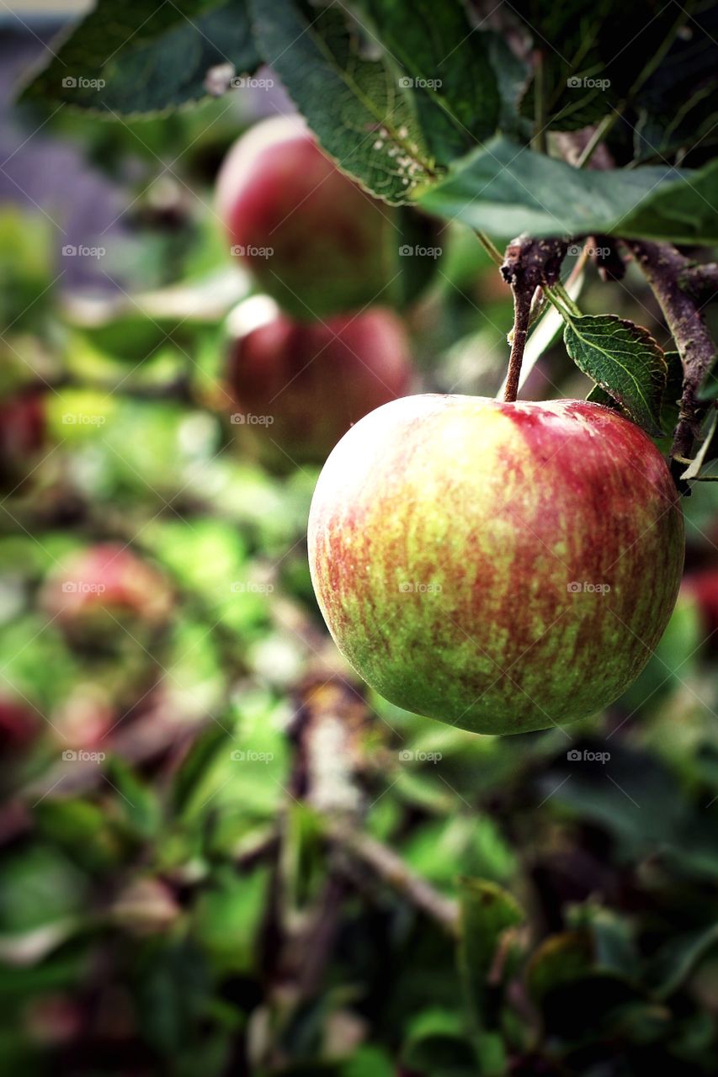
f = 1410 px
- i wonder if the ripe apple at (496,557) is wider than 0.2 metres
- no
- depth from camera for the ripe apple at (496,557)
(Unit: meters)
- 0.261 metres
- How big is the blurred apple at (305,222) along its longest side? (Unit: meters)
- 0.074 metres
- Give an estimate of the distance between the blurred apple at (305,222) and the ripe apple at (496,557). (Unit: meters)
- 0.269 metres
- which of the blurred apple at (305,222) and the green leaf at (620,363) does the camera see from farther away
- the blurred apple
